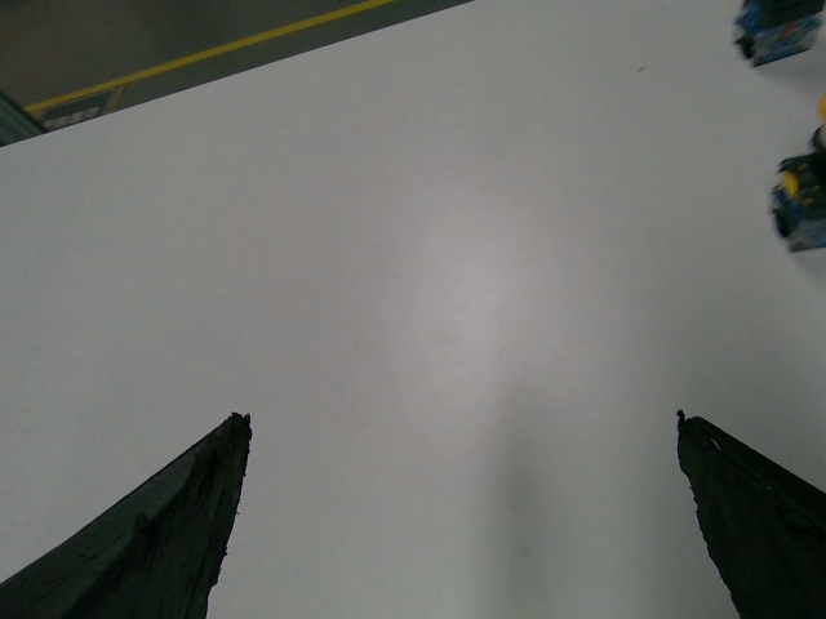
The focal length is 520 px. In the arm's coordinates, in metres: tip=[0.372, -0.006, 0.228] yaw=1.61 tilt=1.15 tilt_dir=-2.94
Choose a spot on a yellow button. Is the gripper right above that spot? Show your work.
Yellow button: pixel (791, 182)
Spot straight below the gripper: (549, 558)
Offset right in the picture: about 0.134 m
Offset up in the picture: about 0.144 m
Picture right, in the arm's axes = (cos(yaw), sin(yaw)) = (cos(1.61), sin(1.61)) = (-0.039, 0.999)
Picture up, in the arm's axes = (-sin(yaw), cos(yaw)) = (-0.999, -0.039)
Move = offset right * picture right + offset up * picture up = 0.134 * (-0.039, 0.999) + 0.144 * (-0.999, -0.039) = (-0.149, 0.128) m
Goal = tip + move = (0.372, -0.006) + (-0.149, 0.128) = (0.223, 0.122) m
Distance to move = sqrt((-0.149)^2 + 0.128^2) = 0.196 m
Lined up (within 0.02 m)? 0.196 >= 0.02, so no
